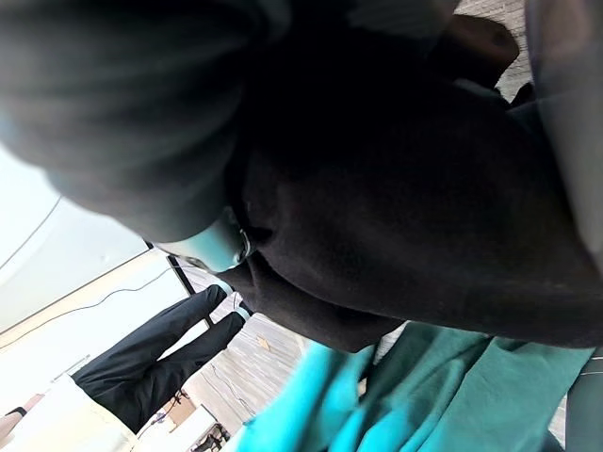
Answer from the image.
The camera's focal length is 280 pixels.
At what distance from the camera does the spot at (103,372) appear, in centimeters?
Maybe 109.9 centimeters.
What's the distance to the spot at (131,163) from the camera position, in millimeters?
It's about 59 millimeters away.
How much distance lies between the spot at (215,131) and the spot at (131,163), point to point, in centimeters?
Approximately 1.9 centimeters.
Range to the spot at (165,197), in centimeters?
The spot at (165,197) sits about 6.9 centimeters away.
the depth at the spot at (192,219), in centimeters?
That's 8.7 centimeters.
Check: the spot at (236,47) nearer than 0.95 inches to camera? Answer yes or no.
no
